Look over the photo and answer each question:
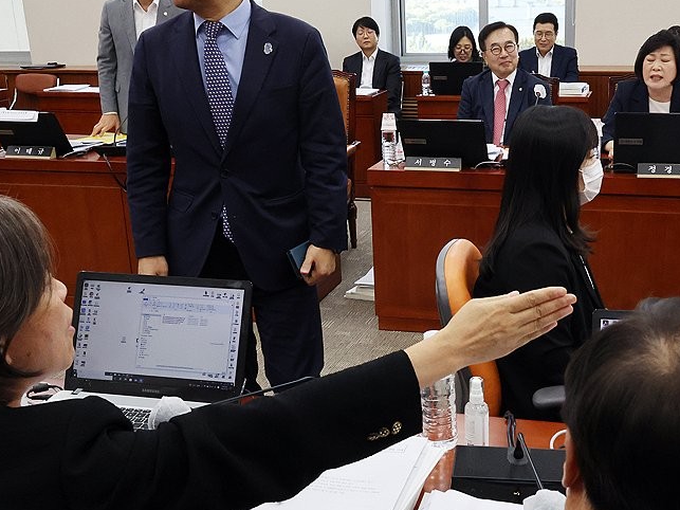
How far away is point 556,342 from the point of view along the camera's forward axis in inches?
79.9

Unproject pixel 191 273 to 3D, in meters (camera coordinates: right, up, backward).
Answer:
(-0.42, -0.05, -2.44)

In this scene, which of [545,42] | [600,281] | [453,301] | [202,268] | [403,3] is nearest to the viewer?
[453,301]

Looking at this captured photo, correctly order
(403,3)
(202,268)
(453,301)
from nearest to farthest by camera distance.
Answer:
(453,301), (202,268), (403,3)

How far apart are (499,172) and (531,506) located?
8.59 feet

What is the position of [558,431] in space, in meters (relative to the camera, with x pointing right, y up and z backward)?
(0.43, -0.35, -1.60)

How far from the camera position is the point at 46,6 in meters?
8.69

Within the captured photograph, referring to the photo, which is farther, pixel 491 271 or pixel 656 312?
pixel 491 271

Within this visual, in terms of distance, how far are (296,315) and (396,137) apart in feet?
6.28

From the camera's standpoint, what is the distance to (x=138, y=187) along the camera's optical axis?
2478 mm

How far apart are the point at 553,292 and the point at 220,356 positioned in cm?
85

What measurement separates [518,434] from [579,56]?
6.69 m

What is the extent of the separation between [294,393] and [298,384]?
83 mm

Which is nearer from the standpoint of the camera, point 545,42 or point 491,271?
point 491,271

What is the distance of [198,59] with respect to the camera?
7.72 feet

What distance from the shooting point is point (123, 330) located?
180 centimetres

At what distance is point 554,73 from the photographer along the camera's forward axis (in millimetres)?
6701

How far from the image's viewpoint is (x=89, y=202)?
4.26m

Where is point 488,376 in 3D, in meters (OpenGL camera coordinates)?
(0.36, -0.30, -2.00)

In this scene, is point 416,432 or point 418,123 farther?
point 418,123

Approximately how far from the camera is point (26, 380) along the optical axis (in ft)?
3.32

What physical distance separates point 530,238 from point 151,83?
1.17 meters

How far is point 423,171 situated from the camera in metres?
3.80
